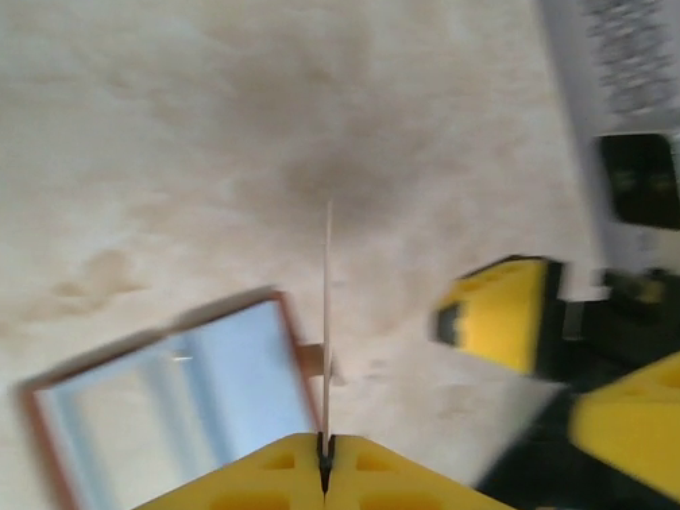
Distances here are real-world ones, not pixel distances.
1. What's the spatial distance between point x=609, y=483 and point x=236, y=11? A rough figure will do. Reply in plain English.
Close to 18 in.
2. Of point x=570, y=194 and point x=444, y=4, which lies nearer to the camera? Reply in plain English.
point x=444, y=4
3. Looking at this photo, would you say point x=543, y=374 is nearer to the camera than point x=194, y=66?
Yes
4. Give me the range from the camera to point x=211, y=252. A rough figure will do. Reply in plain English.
That's 12 in.
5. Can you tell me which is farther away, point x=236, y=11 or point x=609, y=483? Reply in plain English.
Looks like point x=609, y=483.
